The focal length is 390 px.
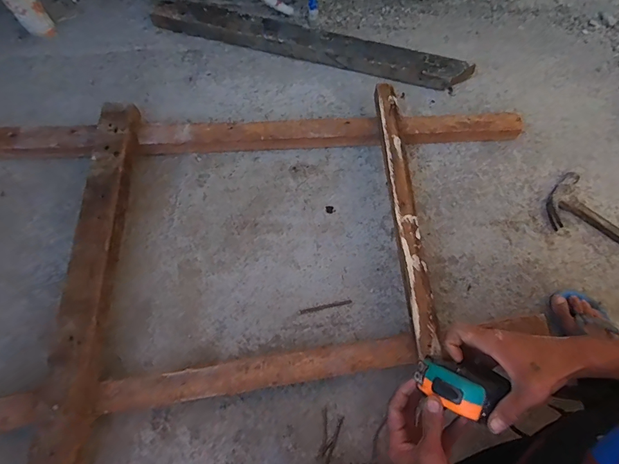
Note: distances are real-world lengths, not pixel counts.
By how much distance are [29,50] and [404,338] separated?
3.563ft

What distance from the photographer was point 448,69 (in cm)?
87.3

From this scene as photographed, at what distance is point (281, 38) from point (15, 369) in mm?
857

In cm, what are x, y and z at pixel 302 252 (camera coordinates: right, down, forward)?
(-1.2, 4.2, 78.2)

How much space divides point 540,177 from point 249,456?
0.795 meters

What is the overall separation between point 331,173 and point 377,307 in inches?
11.91

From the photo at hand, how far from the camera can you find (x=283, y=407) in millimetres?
692

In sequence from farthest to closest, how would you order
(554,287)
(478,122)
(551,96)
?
(551,96) > (478,122) > (554,287)

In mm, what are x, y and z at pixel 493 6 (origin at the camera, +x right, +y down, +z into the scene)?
(473, -577, 948)

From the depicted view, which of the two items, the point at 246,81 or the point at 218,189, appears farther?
the point at 246,81

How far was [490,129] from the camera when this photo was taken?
2.612 feet

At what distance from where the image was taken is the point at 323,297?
74.7cm

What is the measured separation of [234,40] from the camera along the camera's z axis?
943 mm

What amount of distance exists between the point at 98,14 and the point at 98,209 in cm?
60.4

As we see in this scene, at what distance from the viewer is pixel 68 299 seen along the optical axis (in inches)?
26.73

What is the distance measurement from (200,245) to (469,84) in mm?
718

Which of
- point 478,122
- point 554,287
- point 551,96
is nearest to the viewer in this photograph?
point 554,287

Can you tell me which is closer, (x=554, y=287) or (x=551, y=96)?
(x=554, y=287)

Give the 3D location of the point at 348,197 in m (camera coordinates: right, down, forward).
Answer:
(0.084, -0.073, 0.819)

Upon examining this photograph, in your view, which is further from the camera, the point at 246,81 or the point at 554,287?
the point at 246,81

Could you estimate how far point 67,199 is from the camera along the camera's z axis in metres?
0.854

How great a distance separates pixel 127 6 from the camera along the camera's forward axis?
3.419 ft

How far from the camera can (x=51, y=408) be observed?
25.01 inches
